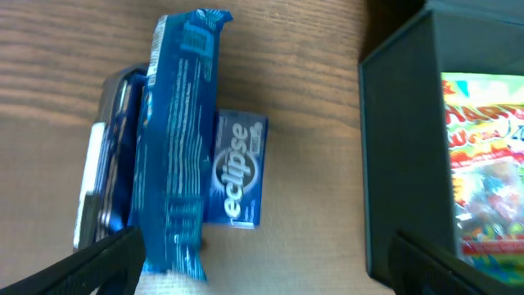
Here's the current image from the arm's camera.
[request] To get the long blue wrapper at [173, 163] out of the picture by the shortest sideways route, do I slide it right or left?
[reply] left
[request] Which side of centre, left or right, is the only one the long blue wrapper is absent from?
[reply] right
